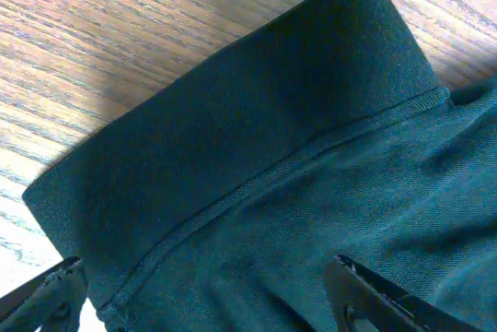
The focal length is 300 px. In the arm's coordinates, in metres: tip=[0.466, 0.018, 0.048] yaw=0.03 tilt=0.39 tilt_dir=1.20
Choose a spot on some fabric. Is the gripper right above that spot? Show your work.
Fabric: pixel (304, 156)
Spot straight below the gripper: (190, 227)
Error right in the picture ≈ 0.054 m
Error up in the picture ≈ 0.034 m
Picture right, in the arm's axes = (cos(yaw), sin(yaw)) = (cos(0.03), sin(0.03)) = (1.000, 0.030)
Picture up, in the arm's axes = (-sin(yaw), cos(yaw)) = (-0.030, 1.000)
Move = error right × picture right + error up × picture up = 0.054 × (1.000, 0.030) + 0.034 × (-0.030, 1.000) = (0.053, 0.036) m
Target = tip + move = (0.466, 0.018) + (0.053, 0.036) = (0.519, 0.054) m
Length of the move = √(0.053² + 0.036²) = 0.064 m
Lined up (within 0.02 m)? 0.064 ≥ 0.02, so no
